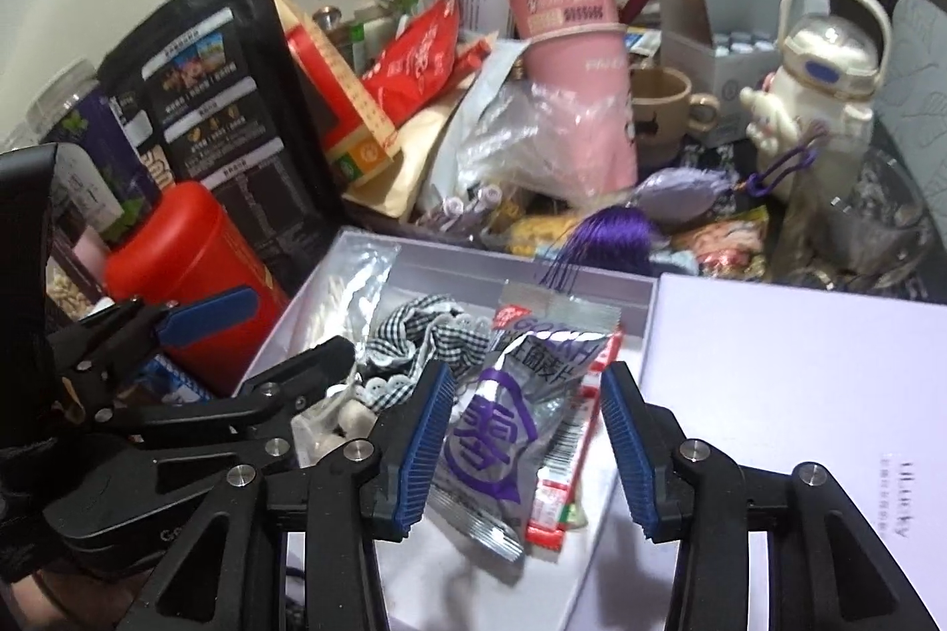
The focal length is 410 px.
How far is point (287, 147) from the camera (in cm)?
24.7
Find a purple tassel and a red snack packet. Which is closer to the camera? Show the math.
Purple tassel: at (614, 238), depth ≈ 22.2 cm
Red snack packet: at (414, 66), depth ≈ 33.5 cm
Comparison: 22.2 < 33.5
Answer: purple tassel
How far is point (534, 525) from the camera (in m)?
0.17
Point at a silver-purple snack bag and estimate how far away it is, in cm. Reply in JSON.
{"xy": [548, 335], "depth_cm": 17.6}
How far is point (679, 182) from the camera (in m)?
0.23
